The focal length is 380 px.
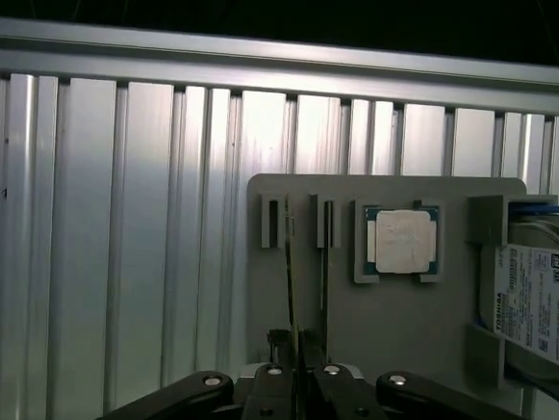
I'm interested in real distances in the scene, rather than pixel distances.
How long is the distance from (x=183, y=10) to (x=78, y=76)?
36.83 inches

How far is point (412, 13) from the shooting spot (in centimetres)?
111.3

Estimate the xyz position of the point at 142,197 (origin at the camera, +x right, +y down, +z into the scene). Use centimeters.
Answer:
(-9.6, -0.8, 26.6)

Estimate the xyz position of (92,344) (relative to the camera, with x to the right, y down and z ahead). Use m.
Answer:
(-0.132, 0.095, 0.261)

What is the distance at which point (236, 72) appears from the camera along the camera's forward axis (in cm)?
27.4

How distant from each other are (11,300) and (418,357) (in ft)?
0.962

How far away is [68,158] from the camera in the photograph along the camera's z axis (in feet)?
0.861

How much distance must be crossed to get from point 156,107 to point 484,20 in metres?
1.213

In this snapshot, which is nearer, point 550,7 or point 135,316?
point 135,316

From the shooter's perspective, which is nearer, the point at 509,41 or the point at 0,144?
the point at 0,144

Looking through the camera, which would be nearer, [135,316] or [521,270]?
[521,270]

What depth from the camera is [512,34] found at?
3.750 feet

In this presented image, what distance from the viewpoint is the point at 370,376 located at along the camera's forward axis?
270mm

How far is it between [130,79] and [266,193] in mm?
128

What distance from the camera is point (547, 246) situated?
212 millimetres

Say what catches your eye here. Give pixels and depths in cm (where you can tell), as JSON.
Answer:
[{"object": "grey parts tray", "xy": [391, 324], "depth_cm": 27.2}, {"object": "square silver processor chip", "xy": [402, 241], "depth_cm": 26.1}, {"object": "ram", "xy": [291, 274]}, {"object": "ribbed aluminium table", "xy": [113, 226], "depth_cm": 26.5}, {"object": "hard drive", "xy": [545, 303], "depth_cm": 21.2}]

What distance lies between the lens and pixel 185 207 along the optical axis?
26.9 cm

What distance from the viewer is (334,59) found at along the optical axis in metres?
0.278
